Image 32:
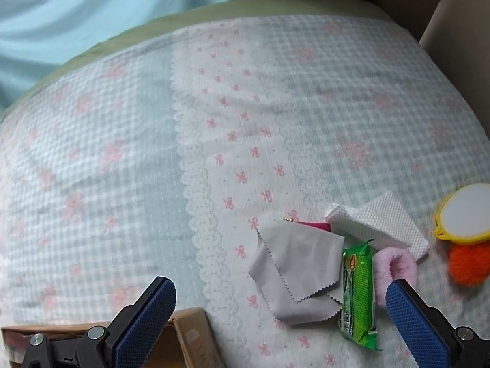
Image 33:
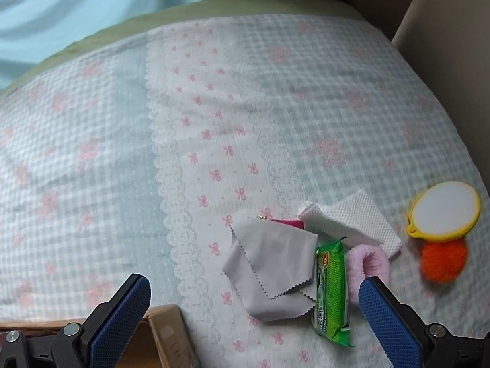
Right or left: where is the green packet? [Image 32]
Right

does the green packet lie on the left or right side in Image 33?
Right

